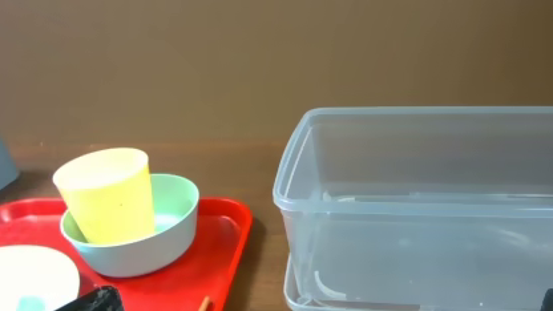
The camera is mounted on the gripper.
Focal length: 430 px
Is the distance from the camera to pixel (511, 231) greater than the distance to pixel (205, 285)?

no

Is the distance from the camera to pixel (321, 43) greater than the distance to pixel (95, 106)?

no

Please tell me the depth of pixel (388, 96) as seen from the camera. Give it in inches.

23.1 inches

For this image, determine the depth of pixel (55, 32). Give it in inches.

24.9 inches

Give me the direct distance from pixel (388, 96) to pixel (55, 32). Give it in inches.

18.5 inches

I'd like the distance from the camera to pixel (190, 87). Give it in inches.

25.0 inches

